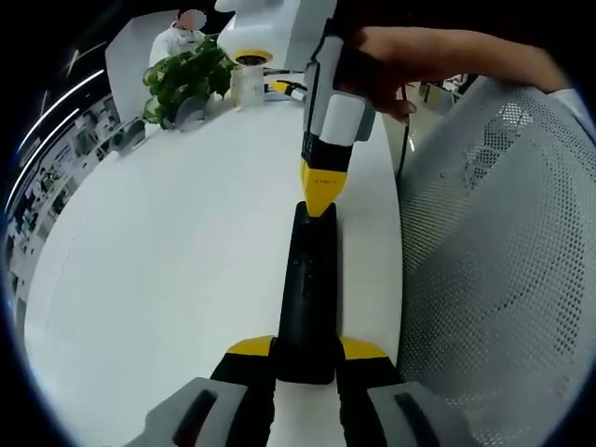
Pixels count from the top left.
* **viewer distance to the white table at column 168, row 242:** 171 mm
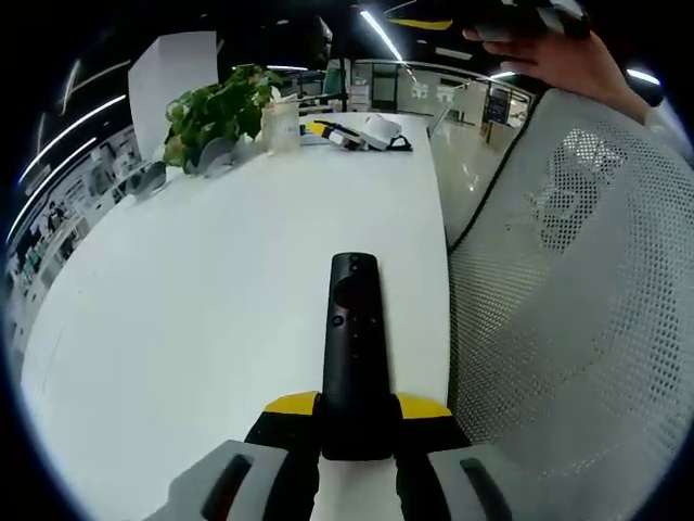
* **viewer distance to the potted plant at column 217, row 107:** 366 mm
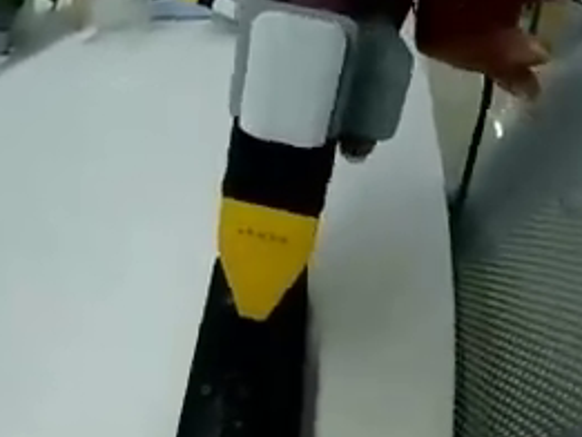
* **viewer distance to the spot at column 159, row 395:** 146 mm
